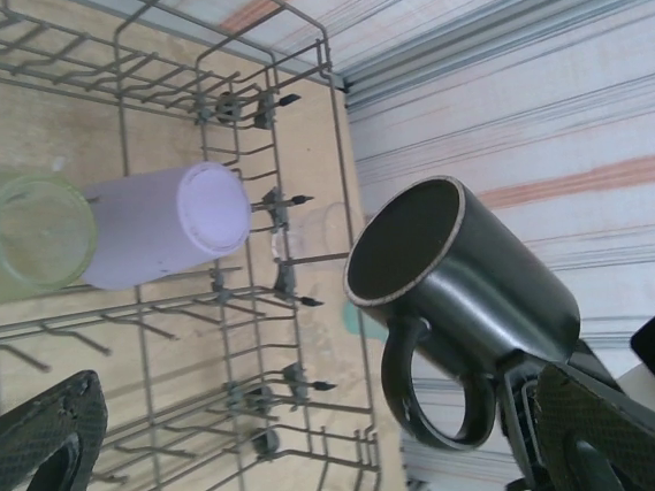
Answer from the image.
Is the spot at 455,243 less than 99 millimeters out from the lens? Yes or no?
Answer: No.
Is the spot at 190,206 more remote from the camera than the spot at 621,58? Yes or no?
Answer: No.
Say the depth of the spot at 425,371.
Answer: About 798 millimeters.
For this image, determine the depth of the spot at 353,181.
Answer: About 754 millimeters.
distance from the spot at 621,58 to the spot at 455,243?
Answer: About 584 millimeters.
